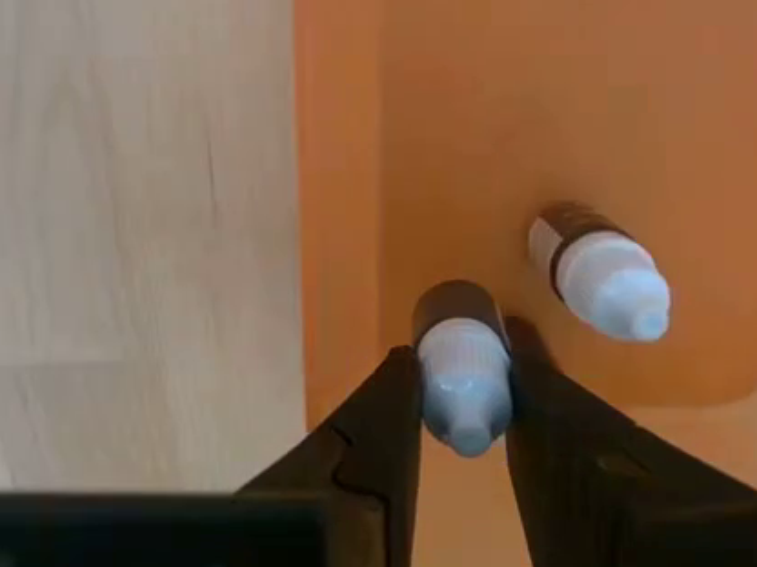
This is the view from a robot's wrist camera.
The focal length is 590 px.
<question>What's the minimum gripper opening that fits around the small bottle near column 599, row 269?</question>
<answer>Around 17 millimetres, I'd say.</answer>
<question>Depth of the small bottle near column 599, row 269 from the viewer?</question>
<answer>Its depth is about 104 millimetres.</answer>
